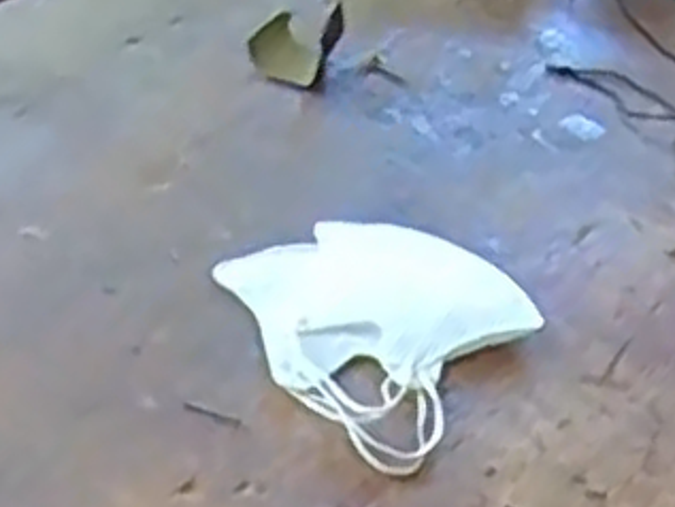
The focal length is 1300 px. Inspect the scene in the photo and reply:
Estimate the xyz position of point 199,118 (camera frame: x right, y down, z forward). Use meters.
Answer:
(-0.080, -0.079, 0.755)

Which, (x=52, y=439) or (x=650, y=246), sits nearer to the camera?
(x=52, y=439)

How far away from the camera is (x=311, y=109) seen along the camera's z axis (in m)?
0.775

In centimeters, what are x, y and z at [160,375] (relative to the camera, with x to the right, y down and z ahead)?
(-7.6, 5.3, 56.3)

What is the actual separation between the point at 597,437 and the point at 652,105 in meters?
0.319

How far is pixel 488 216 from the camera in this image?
0.703m

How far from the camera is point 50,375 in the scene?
21.59 inches

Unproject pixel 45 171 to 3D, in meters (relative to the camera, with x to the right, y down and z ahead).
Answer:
(-0.153, -0.043, 0.686)

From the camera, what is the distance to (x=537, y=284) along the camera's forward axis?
2.084 ft

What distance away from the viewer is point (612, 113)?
80.4 centimetres

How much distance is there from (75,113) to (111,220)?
116 mm

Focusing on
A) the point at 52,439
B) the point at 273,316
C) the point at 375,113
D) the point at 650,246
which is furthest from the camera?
the point at 375,113

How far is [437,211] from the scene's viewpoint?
2.307 feet

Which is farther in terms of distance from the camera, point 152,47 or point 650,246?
point 152,47

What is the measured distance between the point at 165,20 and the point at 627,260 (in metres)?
0.353

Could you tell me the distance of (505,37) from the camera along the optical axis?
2.851 feet

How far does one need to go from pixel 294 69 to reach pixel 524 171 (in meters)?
0.160

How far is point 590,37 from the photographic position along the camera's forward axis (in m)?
0.876

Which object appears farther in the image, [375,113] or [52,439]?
[375,113]

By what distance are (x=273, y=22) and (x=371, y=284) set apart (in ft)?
0.908

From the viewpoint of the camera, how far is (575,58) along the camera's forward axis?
2.817 ft

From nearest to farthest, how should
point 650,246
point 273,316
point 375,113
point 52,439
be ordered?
point 52,439 → point 273,316 → point 650,246 → point 375,113

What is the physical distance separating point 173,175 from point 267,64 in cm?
14.1
